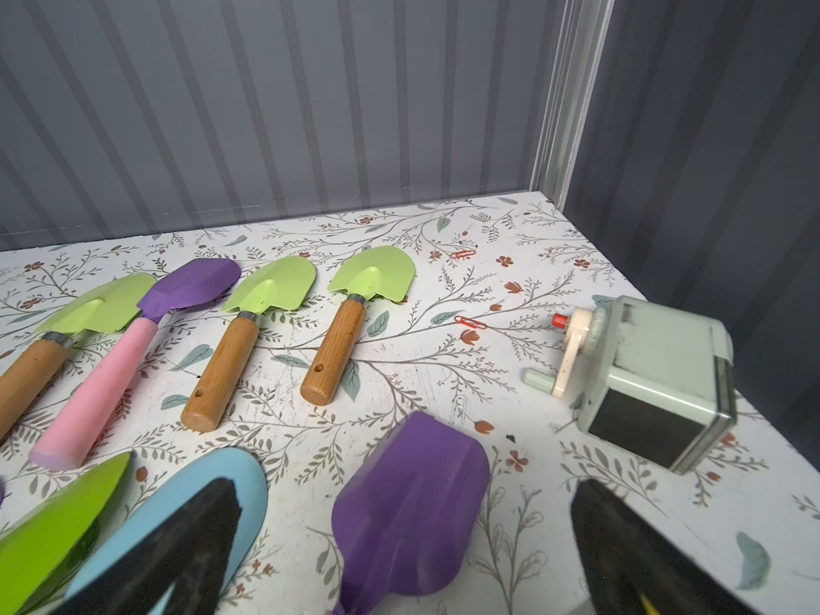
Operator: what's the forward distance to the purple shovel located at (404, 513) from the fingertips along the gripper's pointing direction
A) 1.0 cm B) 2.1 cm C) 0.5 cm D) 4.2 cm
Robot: D
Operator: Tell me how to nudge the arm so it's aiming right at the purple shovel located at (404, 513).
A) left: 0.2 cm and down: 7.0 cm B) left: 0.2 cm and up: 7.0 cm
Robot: A
